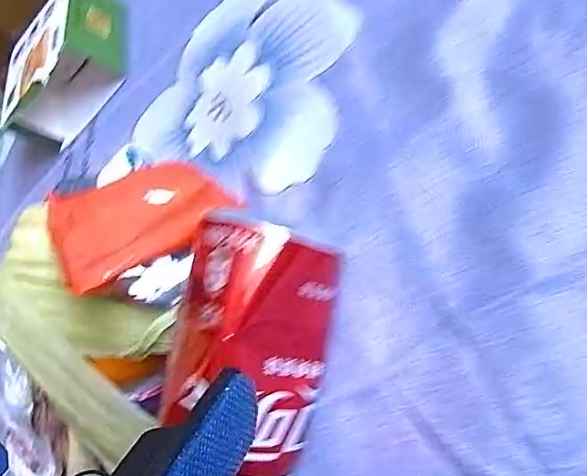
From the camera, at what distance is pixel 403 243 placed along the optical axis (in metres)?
0.212

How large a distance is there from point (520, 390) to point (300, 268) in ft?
0.282

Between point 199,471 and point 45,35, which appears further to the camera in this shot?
point 45,35

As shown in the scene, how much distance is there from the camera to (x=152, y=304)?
23.1 centimetres

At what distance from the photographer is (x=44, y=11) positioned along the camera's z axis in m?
0.411

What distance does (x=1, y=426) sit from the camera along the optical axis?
30.9cm

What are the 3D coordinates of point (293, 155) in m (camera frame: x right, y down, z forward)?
(-0.001, -0.038, 0.262)

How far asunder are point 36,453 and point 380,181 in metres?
0.270

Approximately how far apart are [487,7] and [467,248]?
10.3cm

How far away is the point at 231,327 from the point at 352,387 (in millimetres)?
56

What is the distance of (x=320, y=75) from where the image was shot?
0.864ft

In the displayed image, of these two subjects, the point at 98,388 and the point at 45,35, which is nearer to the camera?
the point at 98,388

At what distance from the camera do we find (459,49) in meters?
0.215

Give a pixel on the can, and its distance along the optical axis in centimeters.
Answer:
[270,349], 19.6 centimeters

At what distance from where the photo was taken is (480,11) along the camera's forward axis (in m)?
0.212

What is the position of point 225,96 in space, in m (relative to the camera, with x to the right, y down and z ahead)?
(-0.040, -0.077, 0.308)

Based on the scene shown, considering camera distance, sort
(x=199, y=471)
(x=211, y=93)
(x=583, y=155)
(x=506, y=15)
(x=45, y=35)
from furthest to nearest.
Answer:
(x=45, y=35)
(x=211, y=93)
(x=506, y=15)
(x=583, y=155)
(x=199, y=471)

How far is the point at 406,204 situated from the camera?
0.705ft
